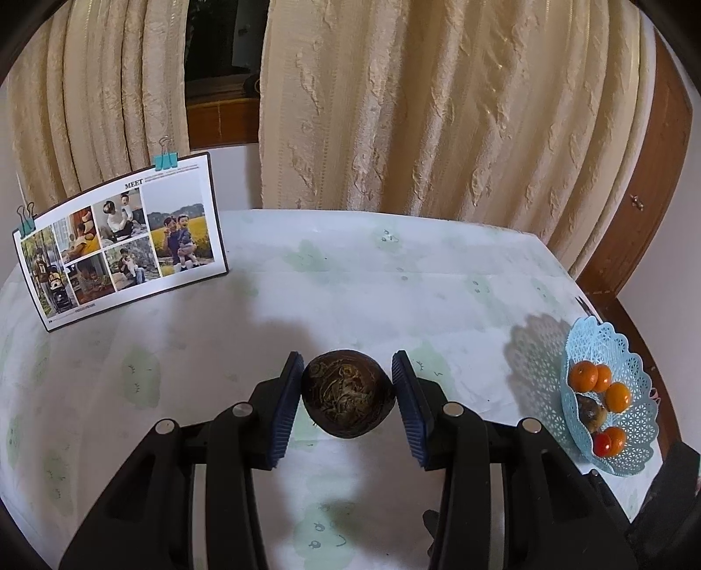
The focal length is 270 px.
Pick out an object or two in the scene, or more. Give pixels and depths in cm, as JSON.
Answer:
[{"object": "dark brown round fruit", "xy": [345, 397], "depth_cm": 10.2}, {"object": "photo card", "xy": [122, 245], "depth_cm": 23.1}]

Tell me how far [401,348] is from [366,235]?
0.196 m

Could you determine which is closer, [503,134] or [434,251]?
[434,251]

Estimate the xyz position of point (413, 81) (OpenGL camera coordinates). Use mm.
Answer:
(148, 467, -461)

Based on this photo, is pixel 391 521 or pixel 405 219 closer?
pixel 391 521

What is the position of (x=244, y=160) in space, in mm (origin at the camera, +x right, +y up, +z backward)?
(-263, 331, -599)

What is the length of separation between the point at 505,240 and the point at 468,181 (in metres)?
0.220

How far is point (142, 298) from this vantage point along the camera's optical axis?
0.268m

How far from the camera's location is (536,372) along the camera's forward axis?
0.258m

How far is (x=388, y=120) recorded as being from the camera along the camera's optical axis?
21.98 inches

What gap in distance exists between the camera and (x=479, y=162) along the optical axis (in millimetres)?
547

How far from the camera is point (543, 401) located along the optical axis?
0.756ft

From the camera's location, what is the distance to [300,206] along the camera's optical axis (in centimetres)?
66.0

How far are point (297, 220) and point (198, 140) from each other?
0.422 m

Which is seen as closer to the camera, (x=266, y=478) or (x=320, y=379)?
(x=320, y=379)

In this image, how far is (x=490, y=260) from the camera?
40.6cm

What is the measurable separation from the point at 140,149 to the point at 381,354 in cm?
61.8

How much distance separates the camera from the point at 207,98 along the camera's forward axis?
478 mm
